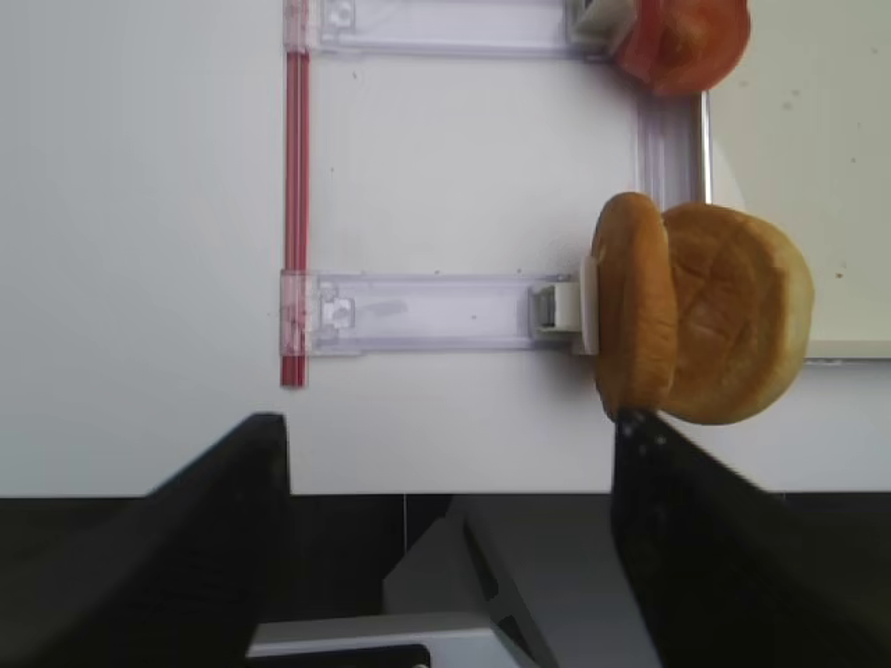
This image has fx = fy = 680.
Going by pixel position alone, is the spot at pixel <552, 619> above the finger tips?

no

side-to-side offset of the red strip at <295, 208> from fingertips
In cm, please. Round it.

left: 7 cm

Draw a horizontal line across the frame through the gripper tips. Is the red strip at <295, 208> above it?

yes

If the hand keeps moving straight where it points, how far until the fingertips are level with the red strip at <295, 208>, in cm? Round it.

20 cm

